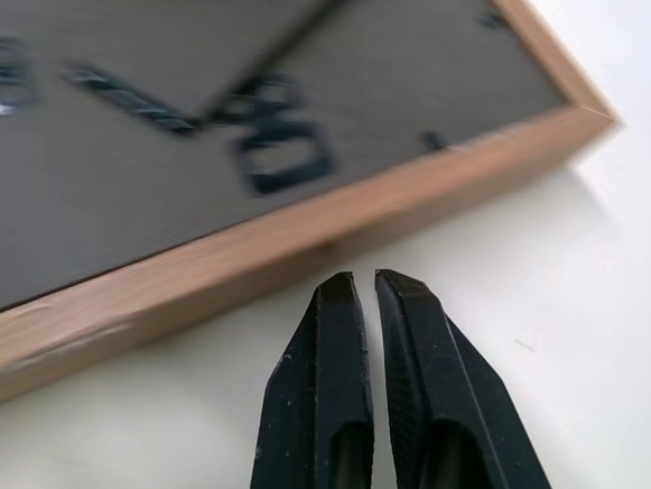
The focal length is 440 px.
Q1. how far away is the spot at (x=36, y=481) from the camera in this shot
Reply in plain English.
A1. Judging by eye, the spot at (x=36, y=481) is 8.5 centimeters from the camera.

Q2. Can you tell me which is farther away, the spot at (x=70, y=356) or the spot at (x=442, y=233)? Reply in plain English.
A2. Seen from the camera, of the spot at (x=70, y=356) and the spot at (x=442, y=233) the further one is the spot at (x=442, y=233).

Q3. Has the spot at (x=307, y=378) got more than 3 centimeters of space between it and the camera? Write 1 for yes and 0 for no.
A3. 1

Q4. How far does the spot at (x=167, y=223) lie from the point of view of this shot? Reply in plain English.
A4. The spot at (x=167, y=223) is at a depth of 9.0 centimeters.

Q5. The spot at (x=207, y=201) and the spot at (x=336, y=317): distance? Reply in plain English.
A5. The estimated distance from the spot at (x=336, y=317) to the spot at (x=207, y=201) is 4.0 centimeters.

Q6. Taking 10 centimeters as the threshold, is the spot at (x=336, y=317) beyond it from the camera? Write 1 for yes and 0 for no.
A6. 0

